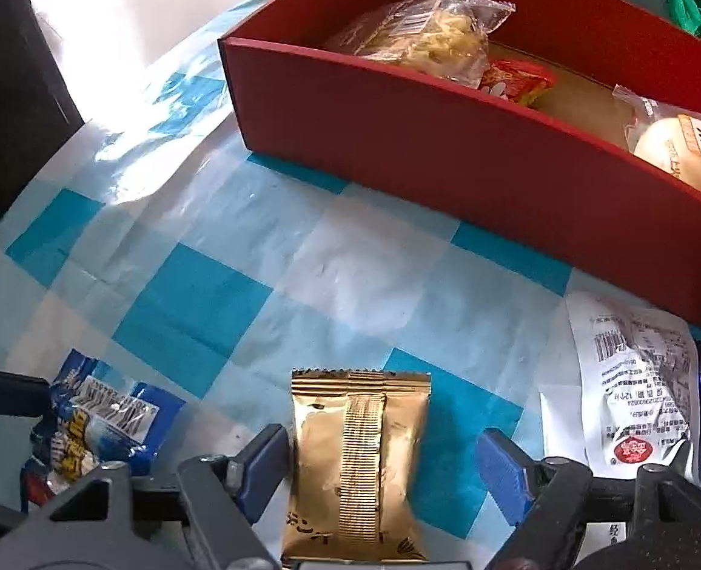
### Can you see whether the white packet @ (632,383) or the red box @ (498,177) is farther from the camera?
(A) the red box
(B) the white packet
(A) the red box

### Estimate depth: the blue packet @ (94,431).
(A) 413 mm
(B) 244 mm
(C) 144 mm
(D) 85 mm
(C) 144 mm

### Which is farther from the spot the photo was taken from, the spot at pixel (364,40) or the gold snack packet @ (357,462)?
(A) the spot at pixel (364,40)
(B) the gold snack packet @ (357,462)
(A) the spot at pixel (364,40)

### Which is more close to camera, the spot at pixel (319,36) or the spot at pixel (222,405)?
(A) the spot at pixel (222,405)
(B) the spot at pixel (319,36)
(A) the spot at pixel (222,405)

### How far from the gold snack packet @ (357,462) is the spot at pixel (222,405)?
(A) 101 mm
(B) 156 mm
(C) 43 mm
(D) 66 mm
(D) 66 mm

